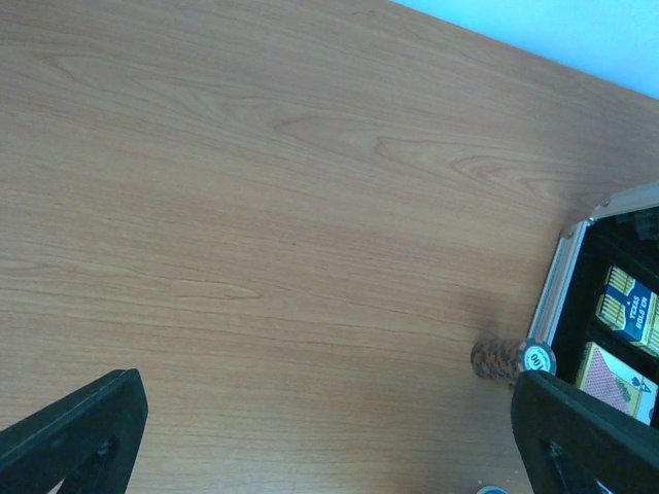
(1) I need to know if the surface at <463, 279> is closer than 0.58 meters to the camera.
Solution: yes
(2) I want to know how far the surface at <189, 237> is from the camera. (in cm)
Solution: 34.5
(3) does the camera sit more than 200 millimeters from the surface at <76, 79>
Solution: yes
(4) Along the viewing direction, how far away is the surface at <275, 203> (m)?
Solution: 0.376
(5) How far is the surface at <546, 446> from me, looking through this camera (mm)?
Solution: 82
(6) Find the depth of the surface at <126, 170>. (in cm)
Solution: 34.3
